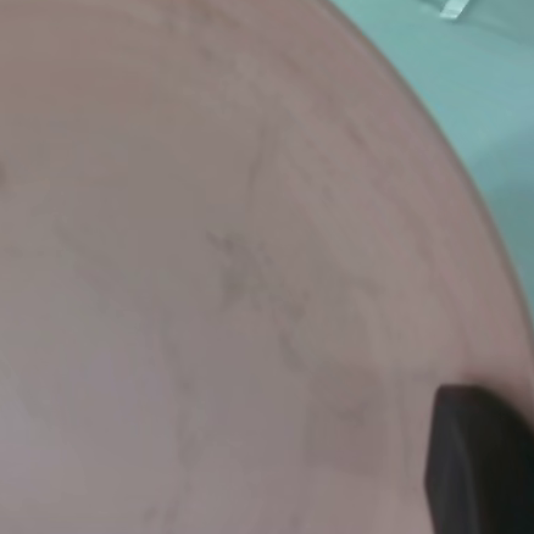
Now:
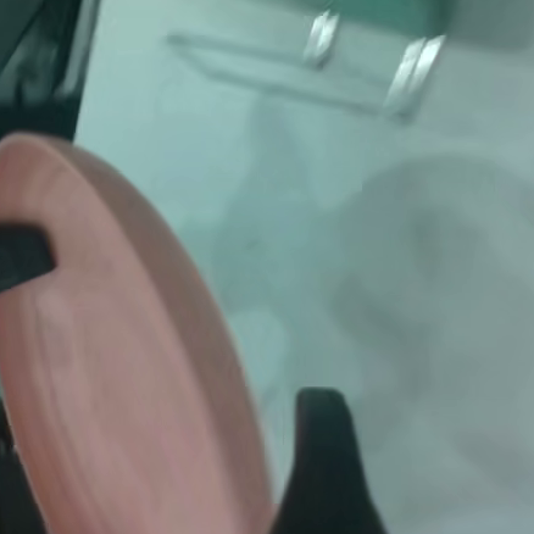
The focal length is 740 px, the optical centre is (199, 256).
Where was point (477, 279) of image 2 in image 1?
[500, 219]
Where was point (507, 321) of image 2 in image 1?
[528, 271]
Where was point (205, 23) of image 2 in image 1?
out of view
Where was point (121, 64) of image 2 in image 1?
out of view
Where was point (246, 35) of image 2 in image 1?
out of view
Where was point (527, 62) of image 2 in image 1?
out of view
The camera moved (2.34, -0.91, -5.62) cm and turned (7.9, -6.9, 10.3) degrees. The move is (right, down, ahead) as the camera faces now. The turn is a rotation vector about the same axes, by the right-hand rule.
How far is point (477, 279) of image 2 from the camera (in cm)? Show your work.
Match in image 1: (500, 219)
Lens distortion: small
With the camera's turn undone = (500, 219) rotated by (-7.9, 6.9, -10.3) degrees = (605, 257)
Shift in x = 605 − 477 = 128 px
Pixels from centre = 605 − 199 = 406 px
Depth = (focal length × move right − pixels from centre × move ahead) ÷ shift = (740 × 2.34 − 406 × (-5.62)) ÷ 128 = (1731.6 − (-2281.72)) ÷ 128 = 4013.32 ÷ 128 = 31.4 cm
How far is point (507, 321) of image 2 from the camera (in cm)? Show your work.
Match in image 1: (528, 271)
Lens distortion: small
With the camera's turn undone = (528, 271) rotated by (-7.9, 6.9, -10.3) degrees = (650, 306)
Shift in x = 650 − 507 = 143 px
Pixels from centre = 650 − 199 = 451 px
Depth = (focal length × move right − pixels from centre × move ahead) ÷ shift = (740 × 2.34 − 451 × (-5.62)) ÷ 143 = (1731.6 − (-2534.62)) ÷ 143 = 4266.22 ÷ 143 = 29.8 cm
